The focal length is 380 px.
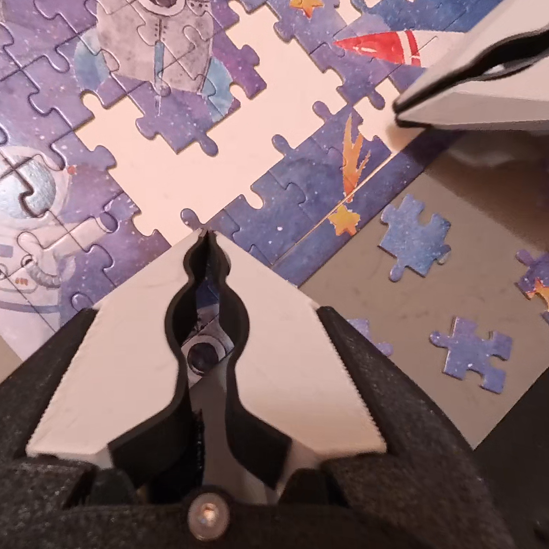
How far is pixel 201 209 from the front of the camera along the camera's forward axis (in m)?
0.156

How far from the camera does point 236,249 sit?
0.120m

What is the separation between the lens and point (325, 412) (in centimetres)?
7.3

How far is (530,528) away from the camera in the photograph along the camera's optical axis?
0.549ft

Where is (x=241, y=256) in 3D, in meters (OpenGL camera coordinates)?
(-0.012, 0.006, -0.117)

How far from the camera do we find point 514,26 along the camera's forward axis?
6.04 inches

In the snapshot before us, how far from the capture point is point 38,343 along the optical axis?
12.7cm

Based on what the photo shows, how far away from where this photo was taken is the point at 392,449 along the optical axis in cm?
6.9

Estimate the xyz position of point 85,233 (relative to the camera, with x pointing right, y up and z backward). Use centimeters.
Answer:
(-7.5, 1.6, -13.8)

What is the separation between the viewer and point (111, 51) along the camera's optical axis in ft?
0.488

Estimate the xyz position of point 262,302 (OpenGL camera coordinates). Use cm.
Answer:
(-0.4, -0.7, -9.9)

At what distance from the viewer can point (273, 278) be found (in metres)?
0.109

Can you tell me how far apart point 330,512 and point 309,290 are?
117mm
